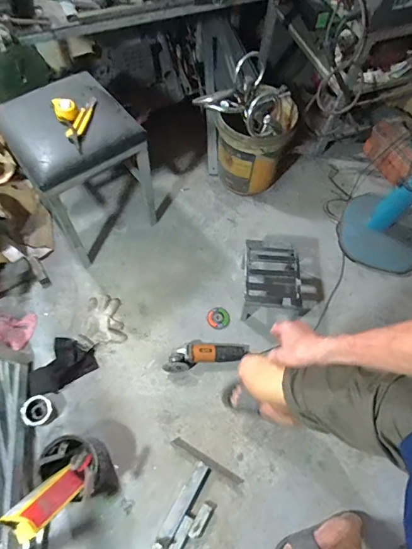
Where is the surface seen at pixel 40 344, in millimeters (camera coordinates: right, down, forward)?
(-593, 252, 1339)

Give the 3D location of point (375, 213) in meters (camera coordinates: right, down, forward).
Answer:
(0.695, -0.252, 1.535)

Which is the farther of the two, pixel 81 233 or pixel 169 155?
pixel 169 155

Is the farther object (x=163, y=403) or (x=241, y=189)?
(x=241, y=189)

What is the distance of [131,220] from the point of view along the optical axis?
1566mm

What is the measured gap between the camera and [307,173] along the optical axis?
1.72m

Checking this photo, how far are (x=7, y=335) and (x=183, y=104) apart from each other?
1214mm

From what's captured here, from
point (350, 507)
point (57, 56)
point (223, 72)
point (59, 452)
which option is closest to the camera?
point (59, 452)

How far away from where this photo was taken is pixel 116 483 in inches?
45.94

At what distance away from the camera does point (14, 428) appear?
1.20 m

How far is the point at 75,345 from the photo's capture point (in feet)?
4.41

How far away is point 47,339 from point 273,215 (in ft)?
3.42

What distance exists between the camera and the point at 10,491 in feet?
3.62

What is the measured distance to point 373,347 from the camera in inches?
19.99

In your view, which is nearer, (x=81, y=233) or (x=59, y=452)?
(x=59, y=452)

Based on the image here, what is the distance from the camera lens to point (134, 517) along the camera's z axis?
1.12m

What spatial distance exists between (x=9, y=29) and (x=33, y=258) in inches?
29.86

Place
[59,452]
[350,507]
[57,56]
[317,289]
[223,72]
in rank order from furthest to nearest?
[57,56], [223,72], [317,289], [350,507], [59,452]

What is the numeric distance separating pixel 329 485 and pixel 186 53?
1.90 m

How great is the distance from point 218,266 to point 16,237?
0.81m

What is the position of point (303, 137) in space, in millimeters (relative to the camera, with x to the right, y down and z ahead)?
(473, -665, 1814)

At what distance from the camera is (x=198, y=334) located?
1383mm

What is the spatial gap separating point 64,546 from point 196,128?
1.64 meters
